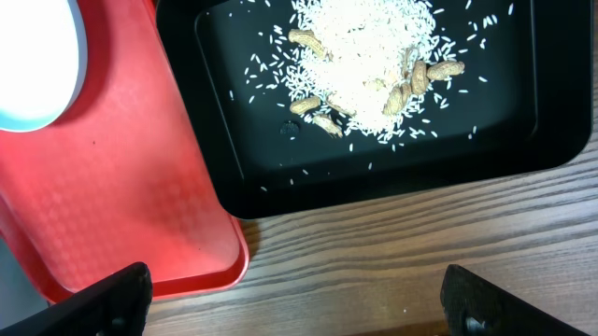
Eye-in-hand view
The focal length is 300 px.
Which is the more faraway one, the wooden table at (421, 244) or pixel (590, 84)?

the wooden table at (421, 244)

Estimate depth: the black tray at (279, 187). A rough figure will do.

28 cm

Let me know whether pixel (392, 49) is farther from the camera than 45 cm. Write 1 for yes and 0 for no.

0

Need to know if pixel (194, 23) is further from the camera than pixel (78, 190). Write 1 for yes and 0 for no.

0

For this image, determine the depth of pixel (190, 244). A rough figure will do.

32 cm

